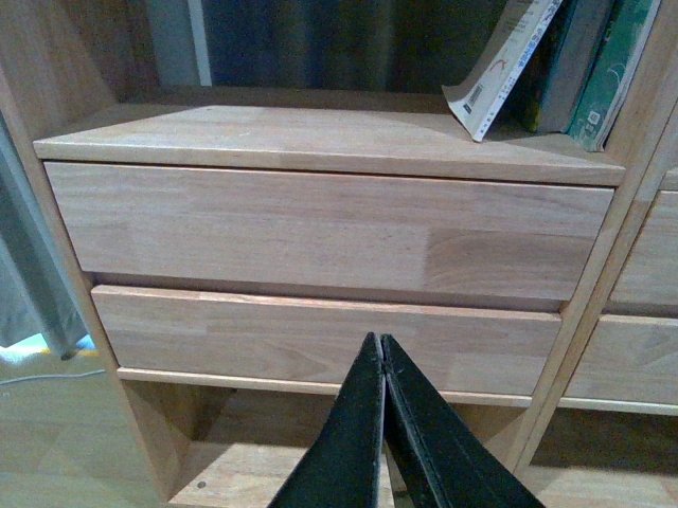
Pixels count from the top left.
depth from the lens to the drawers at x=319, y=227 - 42.4 cm
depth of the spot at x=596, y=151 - 40.7 cm
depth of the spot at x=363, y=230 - 42.2 cm
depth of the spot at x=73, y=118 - 46.2 cm
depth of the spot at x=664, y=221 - 39.5 cm
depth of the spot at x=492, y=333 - 48.5 cm
